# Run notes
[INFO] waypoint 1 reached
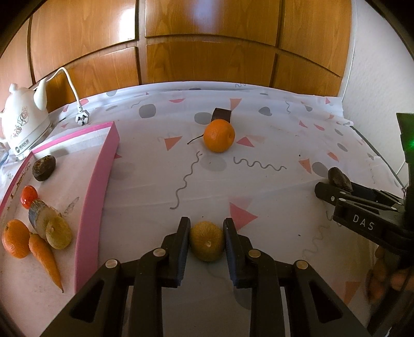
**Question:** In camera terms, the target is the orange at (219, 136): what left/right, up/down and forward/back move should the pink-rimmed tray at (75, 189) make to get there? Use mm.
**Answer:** 158 millimeters right, 59 millimeters up, 44 millimeters forward

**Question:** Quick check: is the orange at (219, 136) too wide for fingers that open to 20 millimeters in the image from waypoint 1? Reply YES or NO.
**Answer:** YES

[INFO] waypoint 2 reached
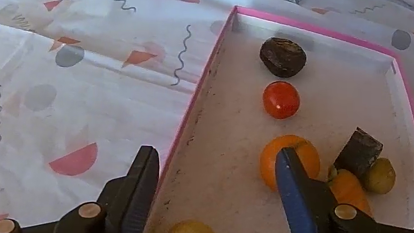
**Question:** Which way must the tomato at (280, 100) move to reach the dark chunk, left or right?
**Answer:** Right

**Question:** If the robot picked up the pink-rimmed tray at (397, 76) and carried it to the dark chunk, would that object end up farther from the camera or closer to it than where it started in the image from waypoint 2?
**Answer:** Closer

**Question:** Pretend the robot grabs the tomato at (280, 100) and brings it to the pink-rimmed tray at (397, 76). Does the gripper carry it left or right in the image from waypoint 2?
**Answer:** Right

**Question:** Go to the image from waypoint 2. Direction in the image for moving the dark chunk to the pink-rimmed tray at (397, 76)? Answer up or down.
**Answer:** Up

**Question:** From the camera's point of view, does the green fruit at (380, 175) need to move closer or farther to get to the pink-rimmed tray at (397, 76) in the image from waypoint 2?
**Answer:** Farther

